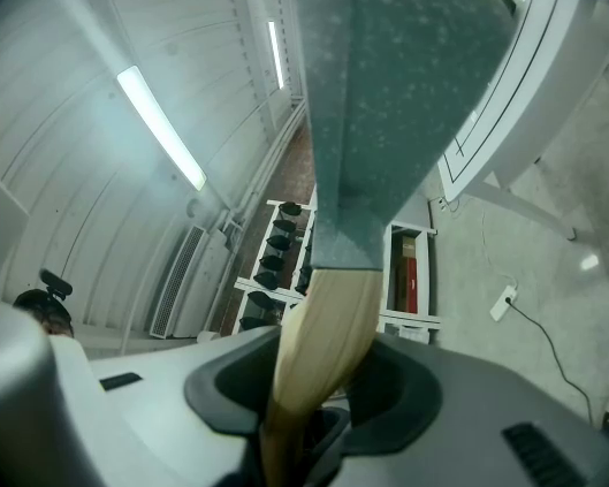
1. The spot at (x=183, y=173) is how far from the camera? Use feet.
4.2 ft
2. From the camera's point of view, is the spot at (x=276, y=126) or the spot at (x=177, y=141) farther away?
the spot at (x=276, y=126)
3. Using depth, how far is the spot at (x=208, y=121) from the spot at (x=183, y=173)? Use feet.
3.3 ft
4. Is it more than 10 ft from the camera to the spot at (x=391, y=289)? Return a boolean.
false
